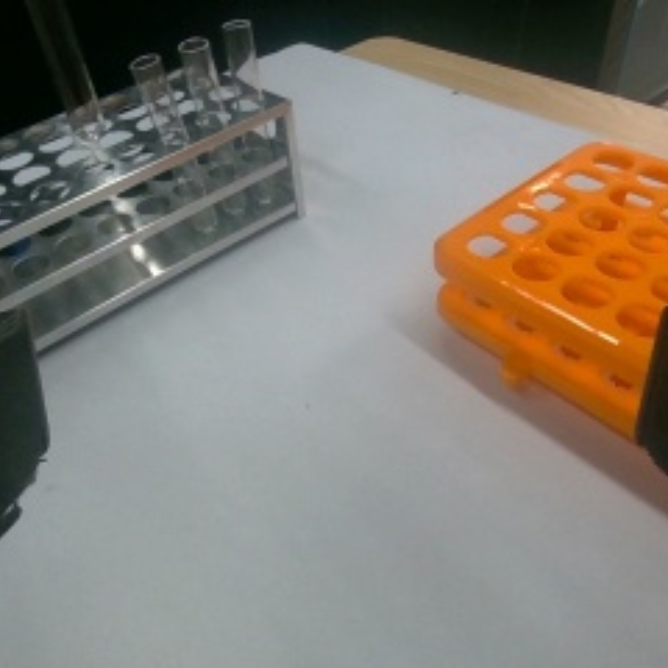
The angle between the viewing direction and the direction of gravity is 46 degrees.
